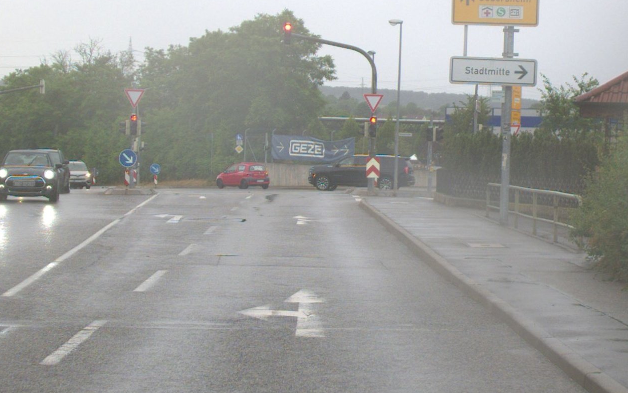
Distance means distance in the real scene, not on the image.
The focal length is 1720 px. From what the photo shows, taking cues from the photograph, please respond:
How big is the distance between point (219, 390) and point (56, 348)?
2327 mm

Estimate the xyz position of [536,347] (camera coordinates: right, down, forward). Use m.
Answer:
(1.66, 1.12, 12.87)

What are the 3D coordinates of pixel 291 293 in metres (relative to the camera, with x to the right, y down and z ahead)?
(-0.22, 0.96, 17.19)

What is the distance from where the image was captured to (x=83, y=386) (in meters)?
10.4

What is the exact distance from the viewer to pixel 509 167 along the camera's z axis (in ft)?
134

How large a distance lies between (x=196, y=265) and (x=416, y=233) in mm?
8021

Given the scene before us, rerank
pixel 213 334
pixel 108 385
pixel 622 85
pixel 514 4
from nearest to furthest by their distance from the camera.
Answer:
pixel 108 385 → pixel 213 334 → pixel 514 4 → pixel 622 85

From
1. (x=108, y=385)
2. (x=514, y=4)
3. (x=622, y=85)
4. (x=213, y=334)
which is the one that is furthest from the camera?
(x=622, y=85)

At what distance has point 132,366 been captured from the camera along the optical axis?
1136 centimetres

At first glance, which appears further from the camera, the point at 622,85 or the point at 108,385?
the point at 622,85

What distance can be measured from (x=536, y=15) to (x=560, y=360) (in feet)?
66.4

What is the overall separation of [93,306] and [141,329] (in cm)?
199

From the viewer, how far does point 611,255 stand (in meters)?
21.0

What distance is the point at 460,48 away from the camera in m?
31.6

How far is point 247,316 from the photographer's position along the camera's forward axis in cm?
1486

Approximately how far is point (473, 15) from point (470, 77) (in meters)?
1.14

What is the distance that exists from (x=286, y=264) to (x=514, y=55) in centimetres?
1154

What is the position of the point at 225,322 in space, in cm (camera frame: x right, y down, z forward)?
(-73, 103, 1413)

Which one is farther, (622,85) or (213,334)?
(622,85)

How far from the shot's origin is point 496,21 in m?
31.6

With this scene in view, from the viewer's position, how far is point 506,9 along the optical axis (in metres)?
31.6

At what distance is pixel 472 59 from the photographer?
3160cm
